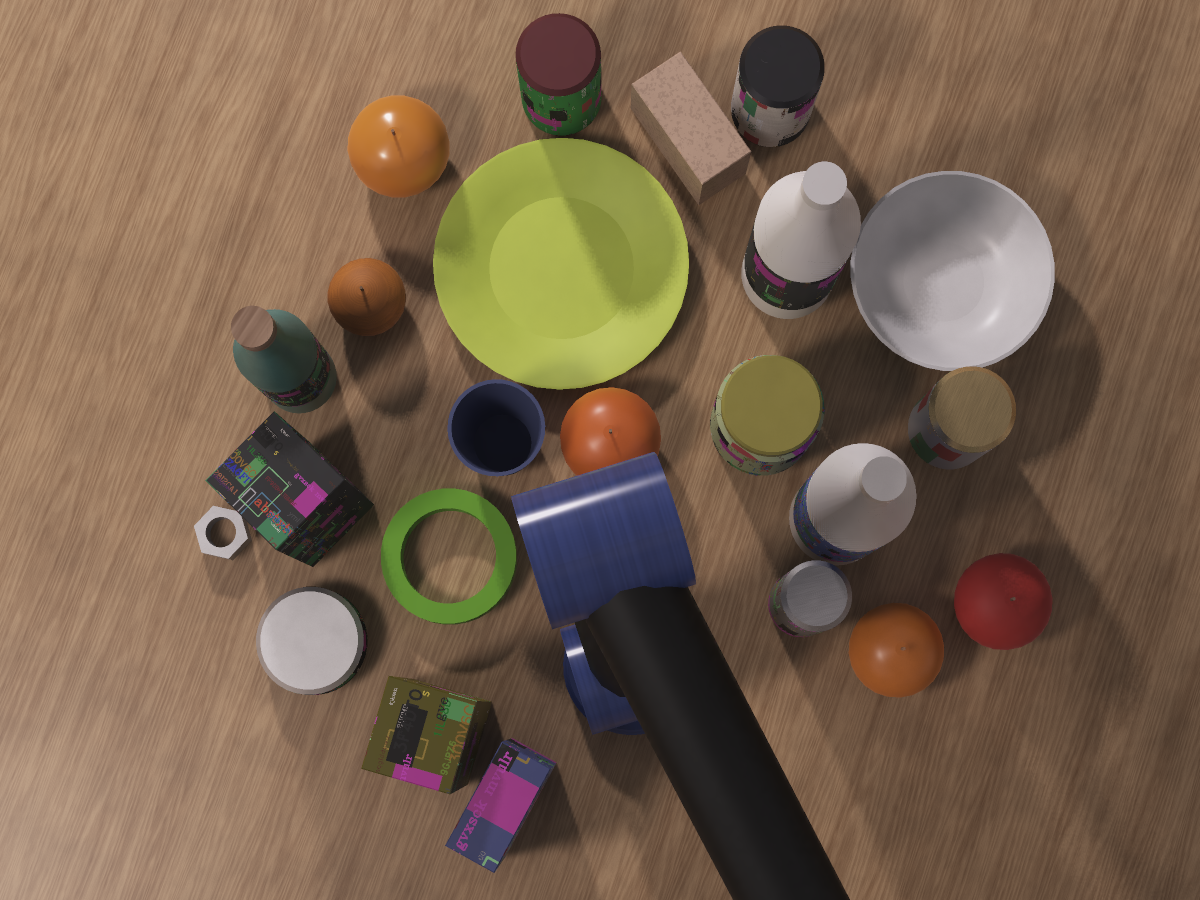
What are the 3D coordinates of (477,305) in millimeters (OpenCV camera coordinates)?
(-100, -117, 1715)

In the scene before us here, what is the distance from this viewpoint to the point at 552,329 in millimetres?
1719

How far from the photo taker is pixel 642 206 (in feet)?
5.64

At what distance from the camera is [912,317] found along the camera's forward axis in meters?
1.72

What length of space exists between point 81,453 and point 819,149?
652mm

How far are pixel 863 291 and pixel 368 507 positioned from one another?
1.423 ft

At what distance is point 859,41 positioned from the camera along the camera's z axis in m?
1.75

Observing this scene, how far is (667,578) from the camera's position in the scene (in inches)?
48.11

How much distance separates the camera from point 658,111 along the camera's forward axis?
1672mm

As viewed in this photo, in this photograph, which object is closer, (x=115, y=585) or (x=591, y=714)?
(x=591, y=714)

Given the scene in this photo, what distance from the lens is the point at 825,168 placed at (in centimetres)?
143.0

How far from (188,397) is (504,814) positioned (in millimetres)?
452

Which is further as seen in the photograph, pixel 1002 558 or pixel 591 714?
pixel 1002 558

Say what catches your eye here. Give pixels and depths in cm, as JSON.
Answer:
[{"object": "bottle", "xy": [852, 504], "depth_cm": 147.0}, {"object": "can", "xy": [776, 85], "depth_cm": 162.1}]

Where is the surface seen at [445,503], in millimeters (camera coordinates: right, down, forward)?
(-123, 43, 1682)

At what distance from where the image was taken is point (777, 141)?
1.72 meters

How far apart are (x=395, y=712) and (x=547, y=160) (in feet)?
1.61

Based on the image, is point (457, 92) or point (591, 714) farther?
point (457, 92)
